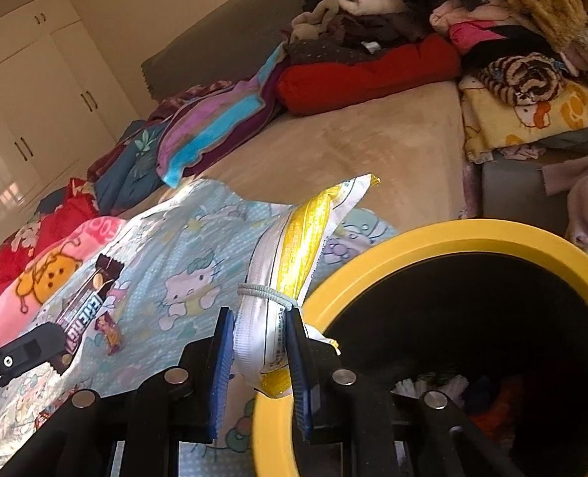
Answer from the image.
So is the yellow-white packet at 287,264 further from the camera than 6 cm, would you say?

Yes

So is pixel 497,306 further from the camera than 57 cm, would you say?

No

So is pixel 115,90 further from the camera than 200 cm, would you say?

Yes

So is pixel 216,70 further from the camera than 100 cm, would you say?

Yes

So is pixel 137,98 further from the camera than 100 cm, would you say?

Yes

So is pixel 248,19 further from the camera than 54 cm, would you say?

Yes

